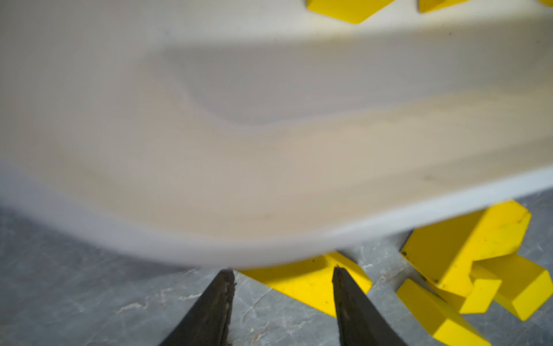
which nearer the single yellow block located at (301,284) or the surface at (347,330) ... The surface at (347,330)
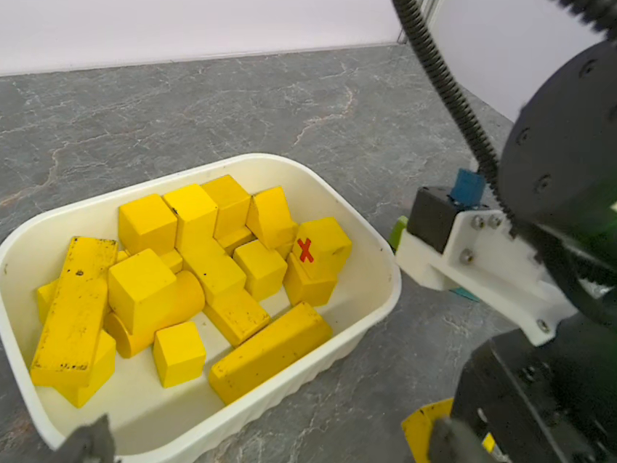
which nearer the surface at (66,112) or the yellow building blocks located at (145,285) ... The yellow building blocks located at (145,285)
